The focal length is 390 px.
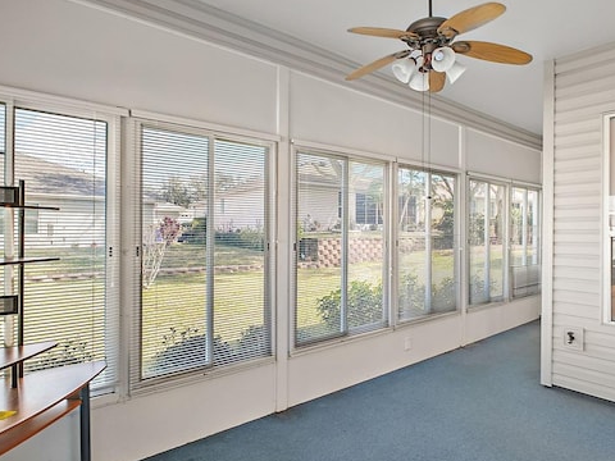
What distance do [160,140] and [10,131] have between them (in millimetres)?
773

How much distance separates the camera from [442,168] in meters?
4.54

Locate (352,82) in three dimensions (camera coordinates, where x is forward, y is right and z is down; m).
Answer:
(3.67, 0.44, -1.40)

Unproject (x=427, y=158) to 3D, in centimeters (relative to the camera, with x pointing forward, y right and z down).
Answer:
(437, 137, -82)

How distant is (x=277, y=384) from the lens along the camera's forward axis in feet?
10.4

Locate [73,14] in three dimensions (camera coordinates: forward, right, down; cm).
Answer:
(236, -135, -125)

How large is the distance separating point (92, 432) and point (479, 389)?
307cm

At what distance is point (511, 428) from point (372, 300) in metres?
1.59

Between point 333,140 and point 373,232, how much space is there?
1.01 m

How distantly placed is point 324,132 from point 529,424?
9.39 ft

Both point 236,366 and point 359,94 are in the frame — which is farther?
point 359,94

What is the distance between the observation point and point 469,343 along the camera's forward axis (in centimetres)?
484

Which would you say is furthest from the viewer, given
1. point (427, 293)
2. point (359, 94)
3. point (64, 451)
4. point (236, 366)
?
point (427, 293)

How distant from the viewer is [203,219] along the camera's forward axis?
2836 millimetres

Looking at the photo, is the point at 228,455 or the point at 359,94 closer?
the point at 228,455

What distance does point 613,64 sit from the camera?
319 cm

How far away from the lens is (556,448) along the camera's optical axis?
2530mm

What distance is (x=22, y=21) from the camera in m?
2.23

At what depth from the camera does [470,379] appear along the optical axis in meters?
3.74

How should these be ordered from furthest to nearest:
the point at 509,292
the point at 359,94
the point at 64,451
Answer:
the point at 509,292 > the point at 359,94 > the point at 64,451

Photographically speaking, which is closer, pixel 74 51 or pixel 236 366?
pixel 74 51

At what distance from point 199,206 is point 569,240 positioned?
324cm

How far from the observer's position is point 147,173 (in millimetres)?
2625
